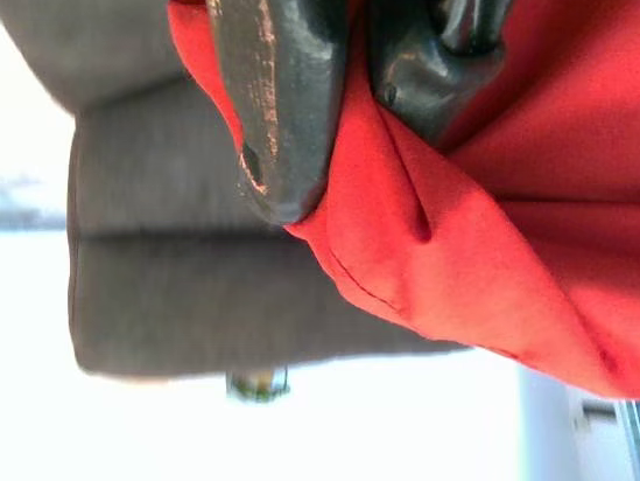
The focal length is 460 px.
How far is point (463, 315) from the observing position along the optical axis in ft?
0.242

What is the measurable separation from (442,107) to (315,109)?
0.019 meters

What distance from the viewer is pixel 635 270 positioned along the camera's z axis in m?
0.090

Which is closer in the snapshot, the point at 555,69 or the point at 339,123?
the point at 339,123

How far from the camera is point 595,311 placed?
0.091 meters

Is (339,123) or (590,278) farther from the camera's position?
(590,278)

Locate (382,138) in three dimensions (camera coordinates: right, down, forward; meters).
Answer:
(0.008, -0.014, 0.061)

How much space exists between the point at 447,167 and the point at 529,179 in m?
0.045

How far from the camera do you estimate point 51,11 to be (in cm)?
46.2

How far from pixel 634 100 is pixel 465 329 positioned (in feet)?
0.187

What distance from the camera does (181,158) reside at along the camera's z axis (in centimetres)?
63.0

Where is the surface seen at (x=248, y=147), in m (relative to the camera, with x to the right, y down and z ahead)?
(-0.011, -0.014, 0.071)

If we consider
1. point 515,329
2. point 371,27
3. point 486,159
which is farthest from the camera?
point 486,159

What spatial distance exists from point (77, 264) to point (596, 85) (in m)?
0.703

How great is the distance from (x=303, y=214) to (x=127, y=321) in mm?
624

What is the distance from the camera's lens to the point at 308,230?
80 millimetres

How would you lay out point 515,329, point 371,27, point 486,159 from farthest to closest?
point 486,159
point 515,329
point 371,27

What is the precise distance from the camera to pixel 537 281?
7.1 cm

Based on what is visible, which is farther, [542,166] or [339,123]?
[542,166]

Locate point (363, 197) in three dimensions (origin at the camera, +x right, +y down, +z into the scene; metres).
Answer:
(0.006, -0.006, 0.063)

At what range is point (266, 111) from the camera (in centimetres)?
5.8

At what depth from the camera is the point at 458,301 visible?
71 millimetres
